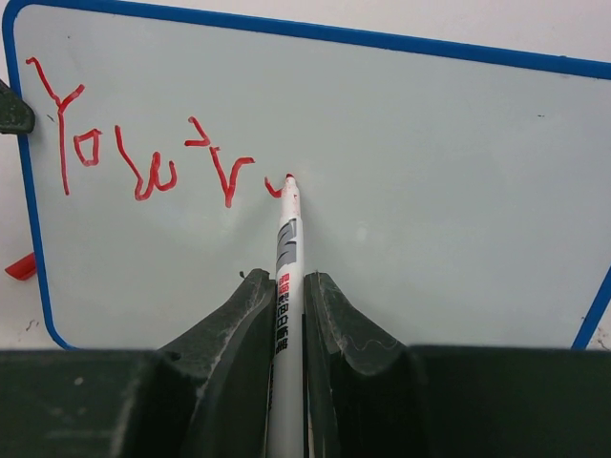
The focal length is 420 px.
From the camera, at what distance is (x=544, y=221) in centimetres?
17.9

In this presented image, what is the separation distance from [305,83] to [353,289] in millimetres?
102

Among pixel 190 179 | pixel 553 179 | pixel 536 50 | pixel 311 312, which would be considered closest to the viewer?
pixel 311 312

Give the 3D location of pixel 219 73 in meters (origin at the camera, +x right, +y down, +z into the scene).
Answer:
(-0.039, -0.070, 0.186)

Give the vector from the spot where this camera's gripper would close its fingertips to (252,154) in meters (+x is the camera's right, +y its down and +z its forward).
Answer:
(-0.019, -0.054, 0.047)

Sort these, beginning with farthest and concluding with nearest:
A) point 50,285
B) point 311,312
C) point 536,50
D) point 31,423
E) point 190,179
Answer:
point 536,50 → point 50,285 → point 190,179 → point 311,312 → point 31,423

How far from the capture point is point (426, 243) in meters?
0.193

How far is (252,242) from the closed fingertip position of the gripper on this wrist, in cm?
6.8

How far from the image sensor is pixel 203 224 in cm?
21.5

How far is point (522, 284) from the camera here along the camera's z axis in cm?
19.1

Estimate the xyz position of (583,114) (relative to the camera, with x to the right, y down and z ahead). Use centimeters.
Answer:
(10.8, -4.5, 16.2)

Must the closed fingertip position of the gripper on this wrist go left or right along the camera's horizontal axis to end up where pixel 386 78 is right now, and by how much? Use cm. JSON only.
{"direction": "right", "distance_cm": 3.9}

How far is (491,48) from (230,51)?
0.108 metres

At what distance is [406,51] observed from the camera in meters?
0.167

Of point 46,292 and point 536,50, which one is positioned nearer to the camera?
point 46,292

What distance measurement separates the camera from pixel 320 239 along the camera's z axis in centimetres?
20.4

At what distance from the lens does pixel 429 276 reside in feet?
0.654

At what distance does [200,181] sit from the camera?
0.679 ft

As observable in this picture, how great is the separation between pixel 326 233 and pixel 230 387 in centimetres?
15.7

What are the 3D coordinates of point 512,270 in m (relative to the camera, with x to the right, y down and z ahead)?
(0.094, 0.019, 0.189)

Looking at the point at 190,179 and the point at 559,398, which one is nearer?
the point at 559,398

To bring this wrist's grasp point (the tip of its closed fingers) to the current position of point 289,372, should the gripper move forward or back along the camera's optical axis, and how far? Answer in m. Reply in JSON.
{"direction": "back", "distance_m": 0.041}

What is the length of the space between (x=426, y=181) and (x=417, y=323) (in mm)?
74

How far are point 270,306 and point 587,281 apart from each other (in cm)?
15.3

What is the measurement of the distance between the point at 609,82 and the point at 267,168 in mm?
141

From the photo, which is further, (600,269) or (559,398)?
(600,269)

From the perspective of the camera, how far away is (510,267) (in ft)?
0.620
